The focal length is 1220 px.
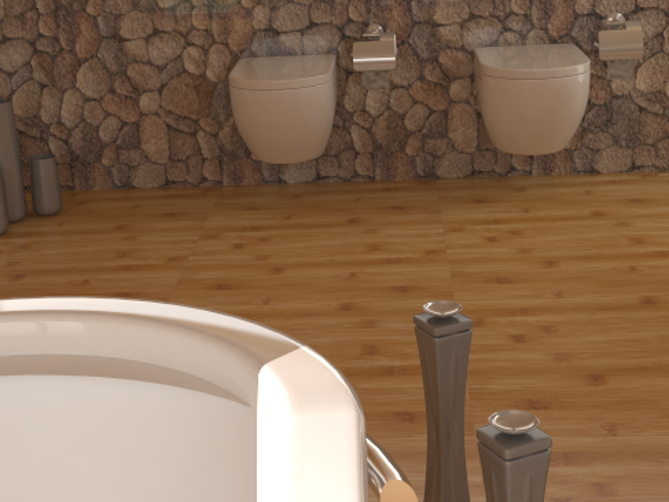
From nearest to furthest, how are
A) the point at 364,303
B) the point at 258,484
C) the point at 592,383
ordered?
the point at 258,484
the point at 592,383
the point at 364,303

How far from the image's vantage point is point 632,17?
4.50m

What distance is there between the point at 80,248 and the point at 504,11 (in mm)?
1777

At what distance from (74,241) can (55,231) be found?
0.16 metres

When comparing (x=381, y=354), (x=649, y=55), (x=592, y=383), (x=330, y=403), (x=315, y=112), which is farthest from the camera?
(x=649, y=55)

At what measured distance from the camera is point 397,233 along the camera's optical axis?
4123mm

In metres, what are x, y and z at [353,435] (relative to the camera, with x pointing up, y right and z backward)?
(-0.19, 0.02, -1.26)

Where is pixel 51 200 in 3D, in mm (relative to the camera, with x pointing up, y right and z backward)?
(188, -1051, -4468)

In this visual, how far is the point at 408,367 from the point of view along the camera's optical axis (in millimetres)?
3079

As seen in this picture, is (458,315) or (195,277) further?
(195,277)

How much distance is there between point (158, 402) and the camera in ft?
5.12

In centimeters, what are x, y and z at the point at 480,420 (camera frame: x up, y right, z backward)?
(-38, 33, -279)

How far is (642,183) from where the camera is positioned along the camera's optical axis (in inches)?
180

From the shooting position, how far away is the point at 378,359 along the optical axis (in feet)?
10.3

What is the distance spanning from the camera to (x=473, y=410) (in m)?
2.84

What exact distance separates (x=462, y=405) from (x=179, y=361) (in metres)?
0.79

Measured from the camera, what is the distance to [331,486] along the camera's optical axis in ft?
3.95

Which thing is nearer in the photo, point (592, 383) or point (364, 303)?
point (592, 383)

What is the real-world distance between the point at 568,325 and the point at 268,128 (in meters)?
1.39

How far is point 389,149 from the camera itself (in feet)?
15.4

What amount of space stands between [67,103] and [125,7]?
45 cm

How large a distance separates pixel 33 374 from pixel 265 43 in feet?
10.4

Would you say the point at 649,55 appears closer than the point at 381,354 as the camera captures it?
No
